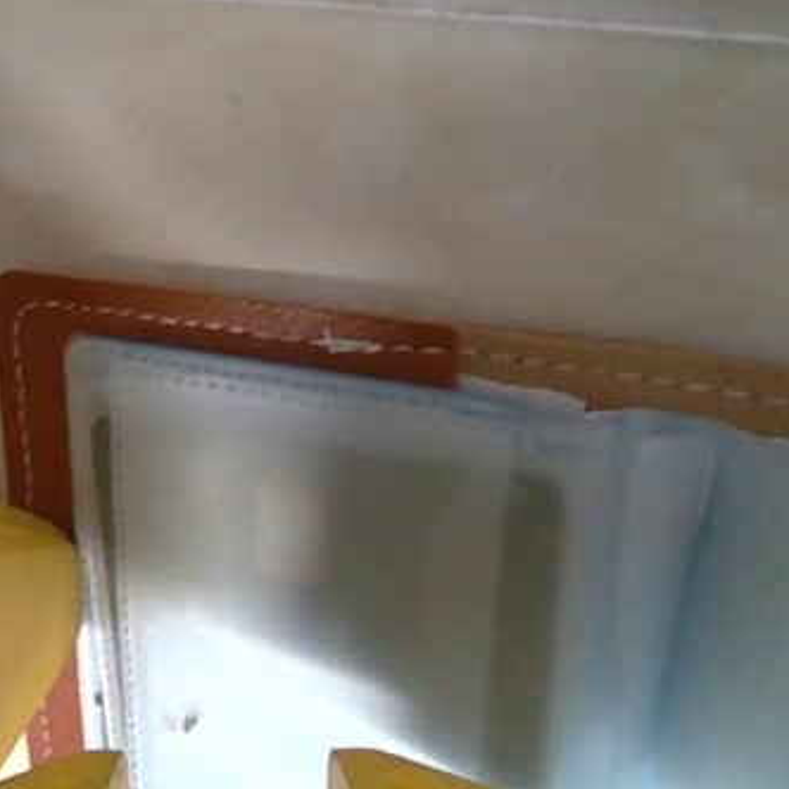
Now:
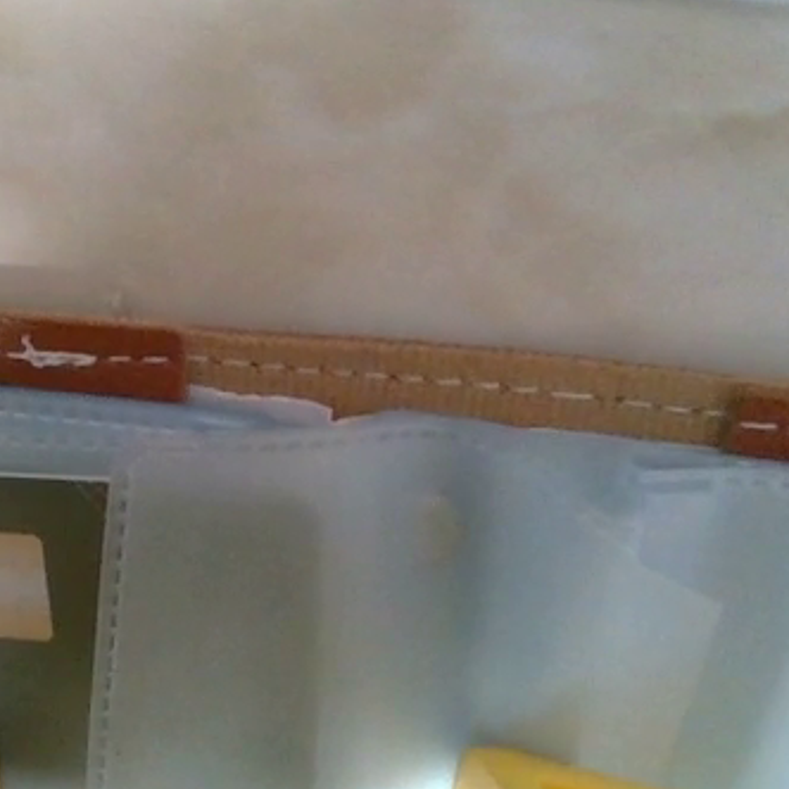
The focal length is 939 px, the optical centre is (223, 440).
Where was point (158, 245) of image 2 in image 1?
[570, 296]
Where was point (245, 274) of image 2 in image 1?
[651, 326]
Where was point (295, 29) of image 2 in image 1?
[729, 112]
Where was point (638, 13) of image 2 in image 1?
out of view
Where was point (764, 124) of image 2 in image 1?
out of view
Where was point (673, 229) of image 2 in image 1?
out of view
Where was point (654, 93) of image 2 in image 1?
out of view
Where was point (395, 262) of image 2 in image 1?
out of view
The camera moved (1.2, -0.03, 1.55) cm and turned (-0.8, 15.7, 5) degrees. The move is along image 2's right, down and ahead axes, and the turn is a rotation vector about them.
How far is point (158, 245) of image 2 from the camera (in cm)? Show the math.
In image 1: (570, 296)
Lens distortion: small
With the camera's turn undone = (570, 296) rotated by (0.8, -15.7, -5) degrees = (286, 274)
Shift in x = 286 − 158 = 128 px
Pixels from centre = 286 − 223 = 63 px
Depth = (focal length × move right − pixels from centre × move ahead) ÷ shift = (939 × 1.2 − 63 × 1.55) ÷ 128 = (1126.8 − 97.65) ÷ 128 = 1029.15 ÷ 128 = 8.0 cm
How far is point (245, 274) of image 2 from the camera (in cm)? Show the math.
In image 1: (651, 326)
Lens distortion: small
With the camera's turn undone = (651, 326) rotated by (0.8, -15.7, -5) degrees = (358, 299)
Shift in x = 358 − 245 = 113 px
Pixels from centre = 358 − 223 = 135 px
Depth = (focal length × move right − pixels from centre × move ahead) ÷ shift = (939 × 1.2 − 135 × 1.55) ÷ 113 = (1126.8 − 209.25) ÷ 113 = 917.55 ÷ 113 = 8.1 cm
